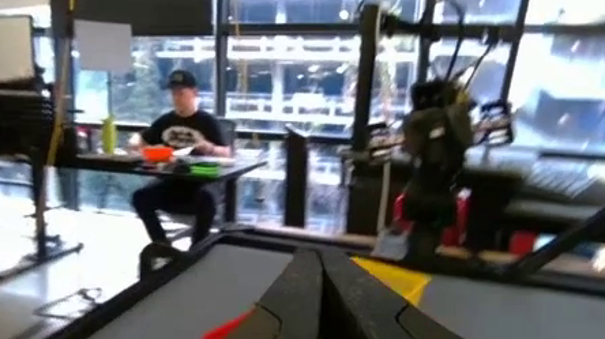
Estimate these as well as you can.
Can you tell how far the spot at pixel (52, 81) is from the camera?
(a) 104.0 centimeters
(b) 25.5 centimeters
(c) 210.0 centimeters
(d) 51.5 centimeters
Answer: (c) 210.0 centimeters
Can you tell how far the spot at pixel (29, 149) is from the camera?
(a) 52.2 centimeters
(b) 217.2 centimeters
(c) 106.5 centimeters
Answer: (b) 217.2 centimeters
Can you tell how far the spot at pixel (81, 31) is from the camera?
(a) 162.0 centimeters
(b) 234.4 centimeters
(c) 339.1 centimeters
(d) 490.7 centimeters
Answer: (b) 234.4 centimeters
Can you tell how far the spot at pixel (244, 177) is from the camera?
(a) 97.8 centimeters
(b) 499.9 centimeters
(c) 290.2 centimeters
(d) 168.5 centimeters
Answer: (c) 290.2 centimeters
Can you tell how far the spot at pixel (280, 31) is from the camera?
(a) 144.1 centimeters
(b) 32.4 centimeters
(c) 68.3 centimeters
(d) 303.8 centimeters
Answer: (d) 303.8 centimeters
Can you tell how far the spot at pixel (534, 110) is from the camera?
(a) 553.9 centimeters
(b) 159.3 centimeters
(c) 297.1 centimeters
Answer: (c) 297.1 centimeters
